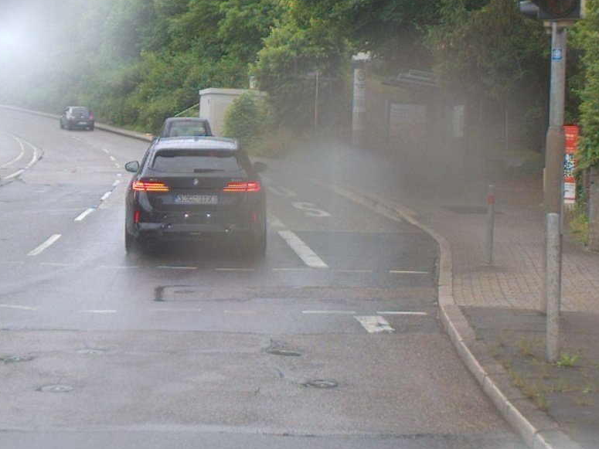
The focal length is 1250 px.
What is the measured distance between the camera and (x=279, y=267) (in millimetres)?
15570

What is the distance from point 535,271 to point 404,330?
4.59 meters

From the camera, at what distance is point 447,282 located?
1423 cm

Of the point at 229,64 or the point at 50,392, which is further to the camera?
the point at 229,64

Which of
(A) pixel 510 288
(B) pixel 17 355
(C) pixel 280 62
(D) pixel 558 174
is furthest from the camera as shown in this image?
(C) pixel 280 62

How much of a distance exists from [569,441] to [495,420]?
0.90 m

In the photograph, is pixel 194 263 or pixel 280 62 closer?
pixel 194 263

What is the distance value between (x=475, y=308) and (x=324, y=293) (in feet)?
7.85

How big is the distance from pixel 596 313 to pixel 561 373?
10.4 feet

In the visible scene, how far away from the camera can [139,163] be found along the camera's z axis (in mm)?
15434

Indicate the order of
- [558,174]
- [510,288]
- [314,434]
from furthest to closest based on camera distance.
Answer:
1. [558,174]
2. [510,288]
3. [314,434]

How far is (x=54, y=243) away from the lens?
18.1 m

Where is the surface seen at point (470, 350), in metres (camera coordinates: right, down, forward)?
(1.24, 0.87, 9.32)

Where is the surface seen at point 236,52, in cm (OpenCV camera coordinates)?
(-376, -990, 7499)

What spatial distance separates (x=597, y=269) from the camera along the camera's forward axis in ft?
49.9

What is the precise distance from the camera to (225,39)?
75.1 m

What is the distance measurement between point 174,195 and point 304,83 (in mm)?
38799

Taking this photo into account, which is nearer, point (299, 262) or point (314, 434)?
point (314, 434)

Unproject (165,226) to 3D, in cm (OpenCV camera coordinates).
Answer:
(-166, 2, 1538)

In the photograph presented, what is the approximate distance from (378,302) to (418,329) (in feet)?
5.19

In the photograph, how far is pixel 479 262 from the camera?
53.2ft

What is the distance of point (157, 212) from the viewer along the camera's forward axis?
15.5 m

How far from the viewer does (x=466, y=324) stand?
10.4 metres
